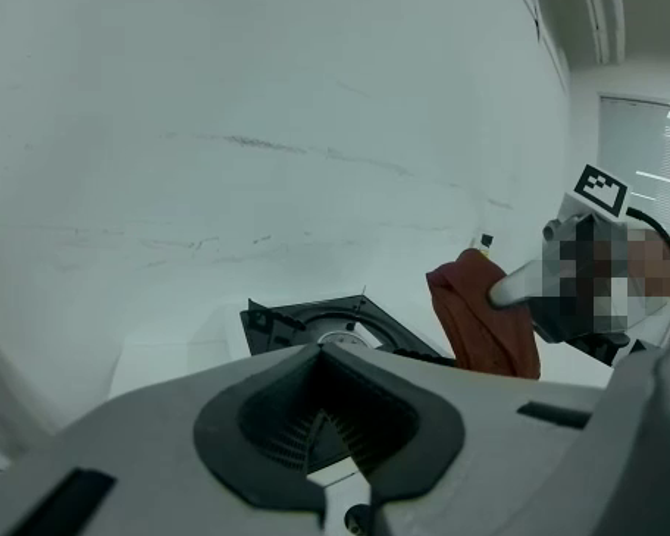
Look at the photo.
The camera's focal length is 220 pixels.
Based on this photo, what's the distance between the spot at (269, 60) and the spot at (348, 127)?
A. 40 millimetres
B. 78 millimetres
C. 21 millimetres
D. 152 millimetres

D

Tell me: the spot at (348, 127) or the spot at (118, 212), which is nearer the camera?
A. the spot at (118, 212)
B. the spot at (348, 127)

A

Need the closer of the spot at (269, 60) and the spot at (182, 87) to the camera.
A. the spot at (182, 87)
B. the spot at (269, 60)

A

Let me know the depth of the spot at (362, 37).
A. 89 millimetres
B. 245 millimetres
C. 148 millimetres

B

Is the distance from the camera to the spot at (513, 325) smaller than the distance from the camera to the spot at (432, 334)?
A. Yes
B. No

A

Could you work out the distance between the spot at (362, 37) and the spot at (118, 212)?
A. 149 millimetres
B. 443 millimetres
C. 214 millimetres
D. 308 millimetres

B

